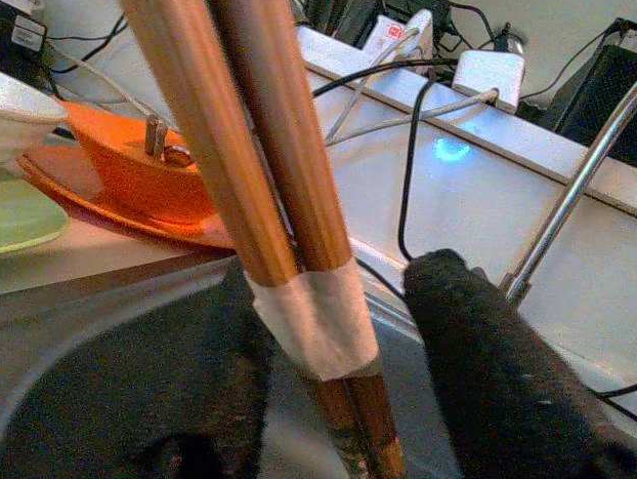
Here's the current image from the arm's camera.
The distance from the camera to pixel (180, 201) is 331 millimeters.
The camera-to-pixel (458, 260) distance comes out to 98 millimeters.
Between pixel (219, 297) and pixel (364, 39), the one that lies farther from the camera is pixel (364, 39).
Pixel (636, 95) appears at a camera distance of 359 millimeters.
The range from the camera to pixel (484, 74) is 413 millimeters.
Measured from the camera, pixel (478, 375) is 68 millimeters away.
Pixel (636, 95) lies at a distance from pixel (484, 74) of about 130 millimeters.
